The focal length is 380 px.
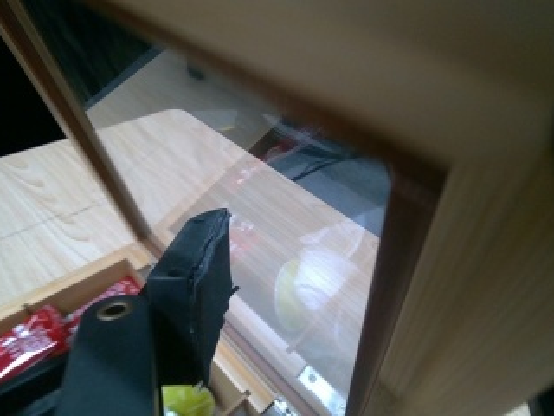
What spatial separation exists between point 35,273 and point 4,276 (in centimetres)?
2.5

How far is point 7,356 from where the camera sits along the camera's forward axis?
0.22 m

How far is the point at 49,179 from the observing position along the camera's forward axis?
459 millimetres

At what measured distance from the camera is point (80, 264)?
14.47 inches

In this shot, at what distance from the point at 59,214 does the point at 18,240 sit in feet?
0.15

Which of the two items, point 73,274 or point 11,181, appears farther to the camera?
point 11,181

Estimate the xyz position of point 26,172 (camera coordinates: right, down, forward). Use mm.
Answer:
(-304, -43, 467)

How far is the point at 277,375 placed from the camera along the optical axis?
22.4cm

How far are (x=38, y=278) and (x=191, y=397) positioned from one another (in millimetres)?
212

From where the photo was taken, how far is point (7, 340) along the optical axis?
0.23 meters

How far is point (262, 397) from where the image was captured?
215mm

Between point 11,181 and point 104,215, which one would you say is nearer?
point 104,215

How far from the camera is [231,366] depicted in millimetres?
226

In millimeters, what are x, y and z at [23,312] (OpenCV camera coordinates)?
(-163, 67, 246)

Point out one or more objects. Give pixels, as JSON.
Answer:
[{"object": "glass pane", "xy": [272, 234]}]

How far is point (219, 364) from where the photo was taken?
0.23 metres

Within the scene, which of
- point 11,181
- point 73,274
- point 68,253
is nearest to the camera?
point 73,274

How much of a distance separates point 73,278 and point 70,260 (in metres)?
0.12
